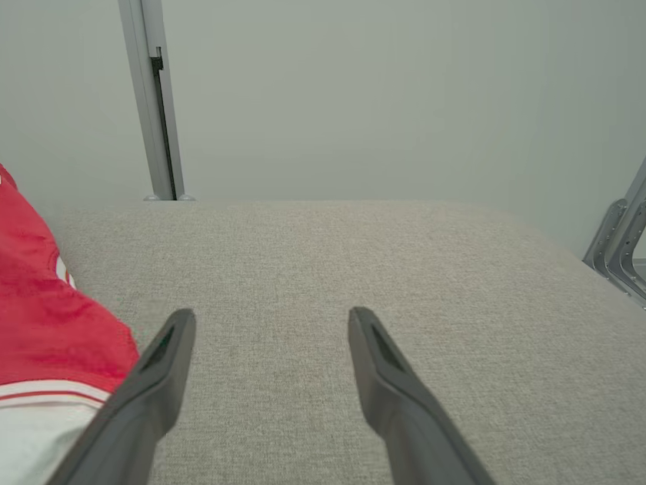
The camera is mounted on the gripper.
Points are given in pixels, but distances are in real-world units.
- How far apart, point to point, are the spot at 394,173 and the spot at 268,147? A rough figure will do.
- My estimate is 27 cm.
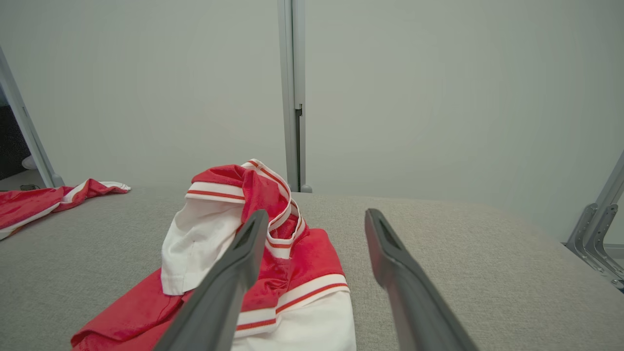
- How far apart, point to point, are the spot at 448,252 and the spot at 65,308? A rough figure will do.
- My estimate is 44 cm.
